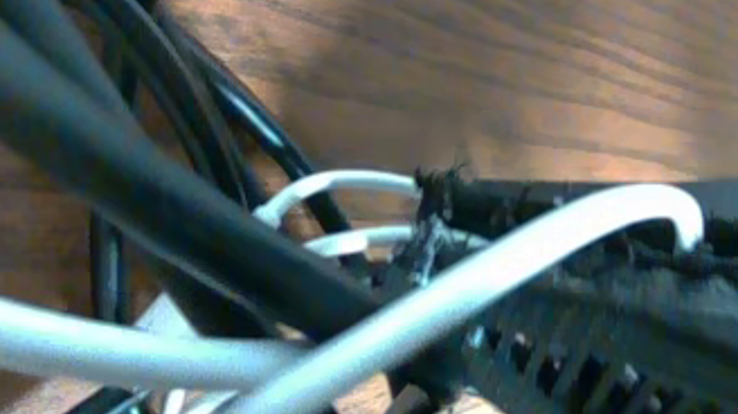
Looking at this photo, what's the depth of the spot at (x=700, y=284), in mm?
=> Around 78 mm.
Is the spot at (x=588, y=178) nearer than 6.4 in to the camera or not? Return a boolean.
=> False
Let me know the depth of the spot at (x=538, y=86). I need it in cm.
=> Around 18.1 cm.
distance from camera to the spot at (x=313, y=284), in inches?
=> Around 2.8 in.
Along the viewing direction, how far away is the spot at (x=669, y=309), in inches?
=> Around 3.0 in.
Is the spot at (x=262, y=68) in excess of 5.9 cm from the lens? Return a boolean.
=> True
